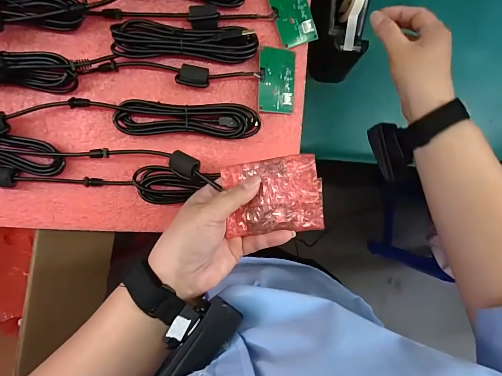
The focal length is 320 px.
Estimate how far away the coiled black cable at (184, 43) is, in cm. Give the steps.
Opposite edges: (111, 35), (259, 43)
Actual size ≈ 15.7 cm
Size in pixels = sqrt((259 - 111)^2 + (43 - 35)^2) = 148 px
Depth = focal length * actual size / size in pixels = 320 * 15.7 / 148 = 33.9 cm
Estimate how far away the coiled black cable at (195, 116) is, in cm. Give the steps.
Opposite edges: (112, 116), (260, 122)
Actual size ≈ 16.3 cm
Size in pixels = sqrt((260 - 112)^2 + (122 - 116)^2) = 148 px
Depth = focal length * actual size / size in pixels = 320 * 16.3 / 148 = 35.2 cm
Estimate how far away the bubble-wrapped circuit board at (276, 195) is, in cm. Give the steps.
Opposite edges: (223, 187), (321, 178)
Actual size ≈ 9.3 cm
Size in pixels = sqrt((321 - 223)^2 + (187 - 178)^2) = 98 px
Depth = focal length * actual size / size in pixels = 320 * 9.3 / 98 = 30.4 cm
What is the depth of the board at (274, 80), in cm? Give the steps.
Opposite edges: (277, 48), (275, 113)
Actual size ≈ 7.3 cm
Size in pixels = sqrt((277 - 275)^2 + (113 - 48)^2) = 65 px
Depth = focal length * actual size / size in pixels = 320 * 7.3 / 65 = 35.9 cm
